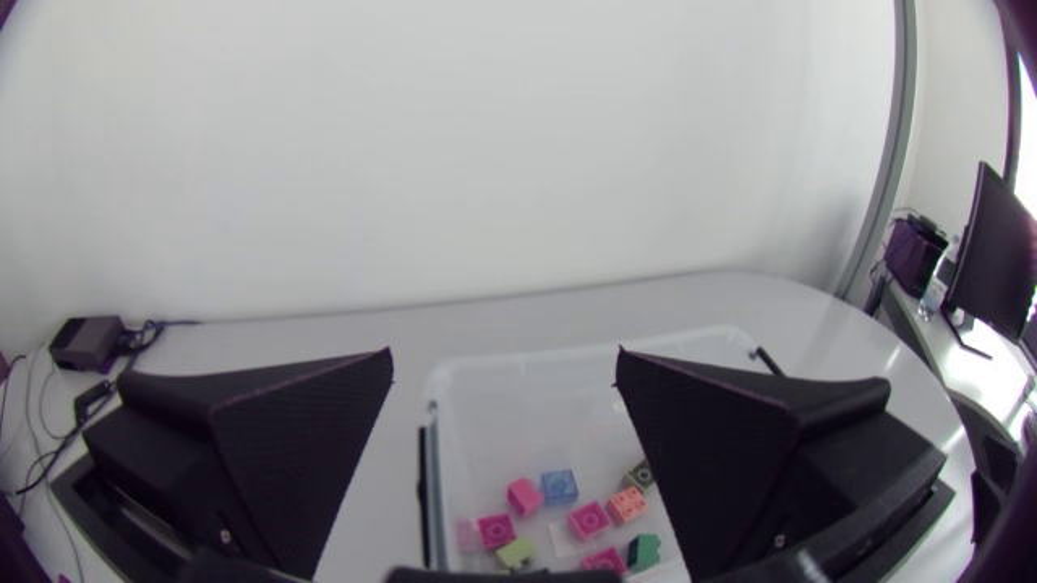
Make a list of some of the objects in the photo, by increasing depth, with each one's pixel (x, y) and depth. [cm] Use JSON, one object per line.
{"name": "green toy block", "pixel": [644, 554], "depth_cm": 23.3}
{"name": "pink toy block", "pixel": [608, 559], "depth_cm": 24.0}
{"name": "green toy block", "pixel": [519, 553], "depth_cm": 24.3}
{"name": "pink toy block", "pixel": [496, 530], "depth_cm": 27.3}
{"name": "pink toy block", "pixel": [588, 520], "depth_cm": 28.1}
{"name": "pink toy block", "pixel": [626, 506], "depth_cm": 28.8}
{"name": "pink toy block", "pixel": [522, 494], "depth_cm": 29.6}
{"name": "clear plastic bin", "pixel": [496, 421], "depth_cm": 30.1}
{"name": "blue toy block", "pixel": [559, 488], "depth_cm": 31.0}
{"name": "green toy block", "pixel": [640, 476], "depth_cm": 31.5}

